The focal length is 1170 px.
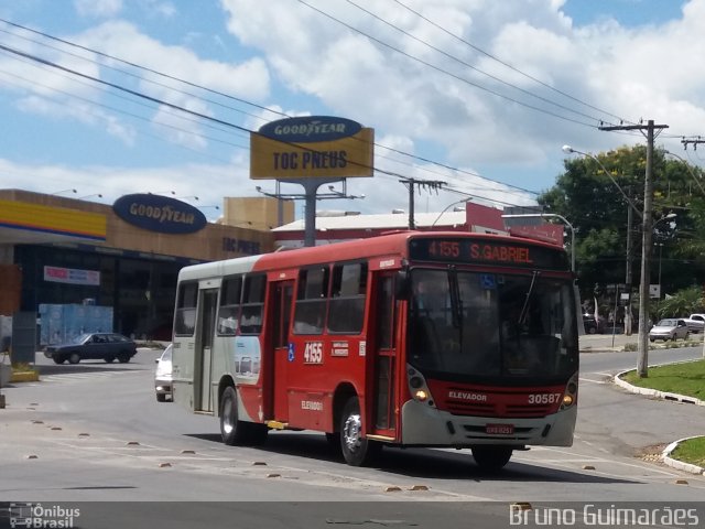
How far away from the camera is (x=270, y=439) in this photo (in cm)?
2264

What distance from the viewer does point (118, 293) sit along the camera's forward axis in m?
71.0

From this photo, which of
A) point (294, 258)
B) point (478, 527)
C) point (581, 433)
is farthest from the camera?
point (581, 433)

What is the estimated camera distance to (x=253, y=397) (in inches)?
774

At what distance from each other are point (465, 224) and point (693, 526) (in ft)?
201

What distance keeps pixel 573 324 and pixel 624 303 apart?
188ft

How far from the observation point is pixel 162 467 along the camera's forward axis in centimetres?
1595

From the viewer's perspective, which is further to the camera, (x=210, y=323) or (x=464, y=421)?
(x=210, y=323)

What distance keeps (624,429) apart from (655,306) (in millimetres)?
53811

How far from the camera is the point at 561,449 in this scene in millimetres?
23375

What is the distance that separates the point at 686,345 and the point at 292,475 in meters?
50.7

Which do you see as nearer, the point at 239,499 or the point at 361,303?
the point at 239,499

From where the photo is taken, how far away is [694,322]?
76562mm

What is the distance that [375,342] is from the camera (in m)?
16.2

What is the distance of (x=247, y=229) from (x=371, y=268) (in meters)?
61.5

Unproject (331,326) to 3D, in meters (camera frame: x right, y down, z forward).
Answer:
(-0.32, 0.92, 17.36)

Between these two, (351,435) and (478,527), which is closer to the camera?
(478,527)

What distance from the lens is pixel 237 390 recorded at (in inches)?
802

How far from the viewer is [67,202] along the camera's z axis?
200 ft

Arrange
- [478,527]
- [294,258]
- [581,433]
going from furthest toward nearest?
1. [581,433]
2. [294,258]
3. [478,527]

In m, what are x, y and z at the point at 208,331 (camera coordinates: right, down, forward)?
(-2.70, 1.25, 21.97)

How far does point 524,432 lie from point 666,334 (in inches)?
2263

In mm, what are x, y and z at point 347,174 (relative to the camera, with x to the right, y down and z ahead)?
(-294, -5320, 69312)
